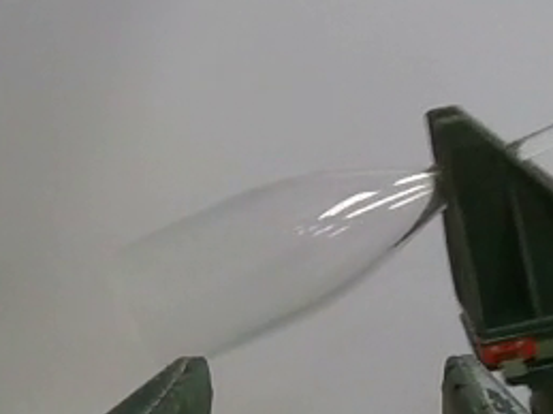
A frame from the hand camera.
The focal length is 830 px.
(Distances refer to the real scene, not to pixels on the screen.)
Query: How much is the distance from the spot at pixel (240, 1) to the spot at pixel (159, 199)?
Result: about 18.9 cm
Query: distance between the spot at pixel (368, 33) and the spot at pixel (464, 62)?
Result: about 8.6 cm
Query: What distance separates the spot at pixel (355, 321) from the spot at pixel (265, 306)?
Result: about 42.0 cm
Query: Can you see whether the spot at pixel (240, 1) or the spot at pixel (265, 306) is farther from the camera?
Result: the spot at pixel (240, 1)
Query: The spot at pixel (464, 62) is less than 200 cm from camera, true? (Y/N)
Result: Y
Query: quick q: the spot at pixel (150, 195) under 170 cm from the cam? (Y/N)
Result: Y
